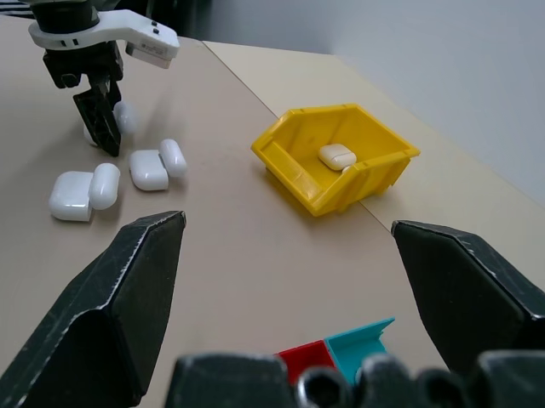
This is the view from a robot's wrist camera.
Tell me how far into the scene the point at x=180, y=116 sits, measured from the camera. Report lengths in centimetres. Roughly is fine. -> I'd estimate 44 cm.
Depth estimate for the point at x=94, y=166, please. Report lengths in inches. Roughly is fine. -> Roughly 13 in from the viewpoint.
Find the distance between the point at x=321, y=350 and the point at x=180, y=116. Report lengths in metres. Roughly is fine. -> I'd say 0.34 m.
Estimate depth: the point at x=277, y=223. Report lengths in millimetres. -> Maybe 347 mm.
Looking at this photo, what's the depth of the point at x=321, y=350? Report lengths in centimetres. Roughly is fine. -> 22 cm, roughly.
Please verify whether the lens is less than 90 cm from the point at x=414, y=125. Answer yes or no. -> Yes.
